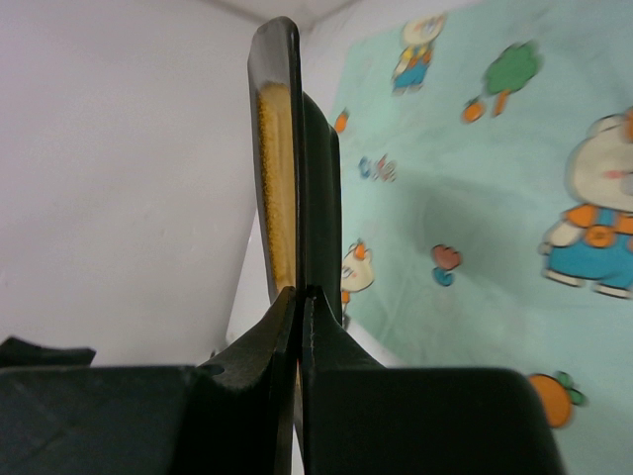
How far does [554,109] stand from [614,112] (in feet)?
0.14

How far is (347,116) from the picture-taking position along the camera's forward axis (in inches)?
22.56

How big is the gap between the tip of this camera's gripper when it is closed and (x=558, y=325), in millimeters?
205

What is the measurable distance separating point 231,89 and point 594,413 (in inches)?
30.66

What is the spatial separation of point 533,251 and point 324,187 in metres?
0.21

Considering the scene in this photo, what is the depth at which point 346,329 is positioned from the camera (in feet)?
1.60

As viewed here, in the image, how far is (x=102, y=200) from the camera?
0.76m

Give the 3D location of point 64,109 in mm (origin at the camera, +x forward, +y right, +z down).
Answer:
(697, -457, -236)

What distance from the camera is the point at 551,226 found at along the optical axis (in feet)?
0.90

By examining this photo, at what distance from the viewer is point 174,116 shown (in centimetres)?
77.0

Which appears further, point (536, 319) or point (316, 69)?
point (316, 69)

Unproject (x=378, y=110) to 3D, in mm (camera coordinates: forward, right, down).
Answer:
(501, 77, -167)

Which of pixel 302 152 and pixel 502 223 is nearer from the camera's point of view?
pixel 302 152

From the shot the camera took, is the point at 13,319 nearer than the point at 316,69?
No

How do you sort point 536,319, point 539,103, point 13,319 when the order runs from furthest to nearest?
point 13,319
point 539,103
point 536,319

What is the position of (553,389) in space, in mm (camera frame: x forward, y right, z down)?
(258, 157, 99)

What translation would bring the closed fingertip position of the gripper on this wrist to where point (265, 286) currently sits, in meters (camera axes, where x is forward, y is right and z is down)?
(0.606, -0.097, 0.069)

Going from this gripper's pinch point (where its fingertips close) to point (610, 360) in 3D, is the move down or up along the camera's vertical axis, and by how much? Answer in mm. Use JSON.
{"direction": "down", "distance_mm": 53}

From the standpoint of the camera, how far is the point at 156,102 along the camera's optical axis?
0.75 meters

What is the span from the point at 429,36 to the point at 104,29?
58.4cm

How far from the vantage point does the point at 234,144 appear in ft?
2.72

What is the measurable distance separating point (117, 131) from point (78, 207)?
6.50 inches

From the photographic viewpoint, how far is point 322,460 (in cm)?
2.9

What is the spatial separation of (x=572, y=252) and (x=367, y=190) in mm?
269

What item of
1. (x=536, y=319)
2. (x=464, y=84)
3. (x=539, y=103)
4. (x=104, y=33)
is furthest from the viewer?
(x=104, y=33)

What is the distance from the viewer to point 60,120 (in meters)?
0.70

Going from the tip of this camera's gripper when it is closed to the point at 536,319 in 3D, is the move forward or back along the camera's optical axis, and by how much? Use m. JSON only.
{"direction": "forward", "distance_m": 0.126}
